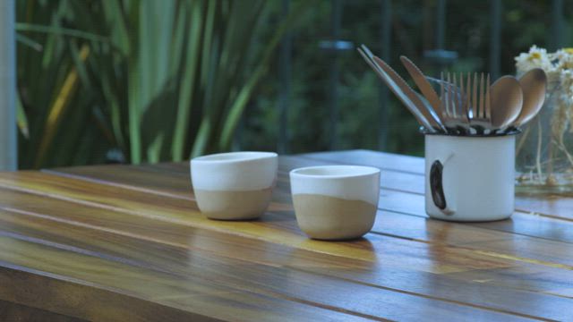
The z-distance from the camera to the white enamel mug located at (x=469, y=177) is 5 ft.
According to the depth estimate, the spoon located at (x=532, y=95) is 5 ft from the camera.
